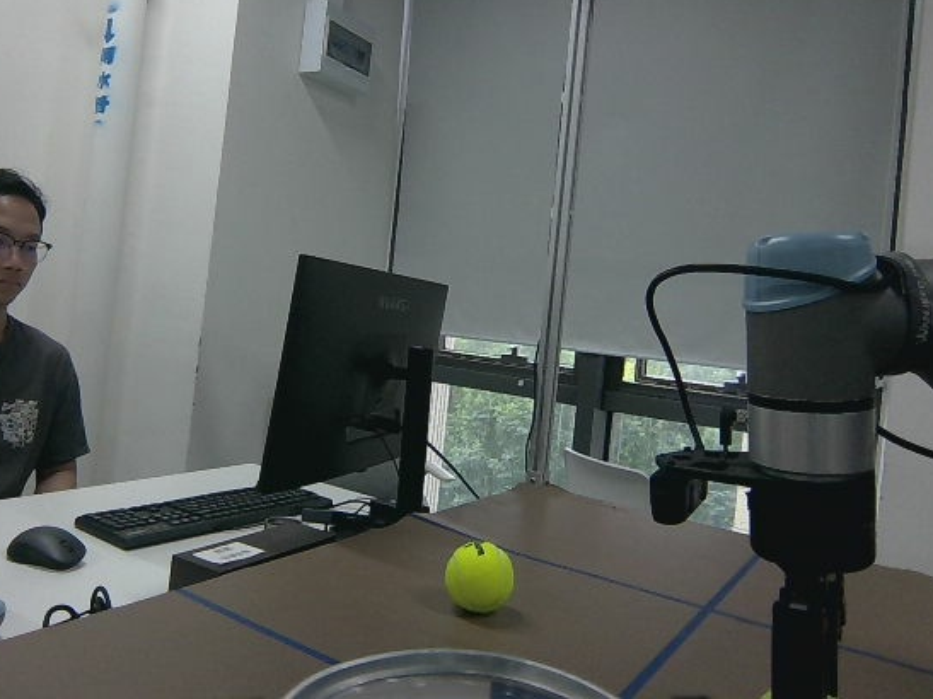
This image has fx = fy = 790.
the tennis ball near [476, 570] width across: 6.4 cm
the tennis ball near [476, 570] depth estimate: 76.3 cm
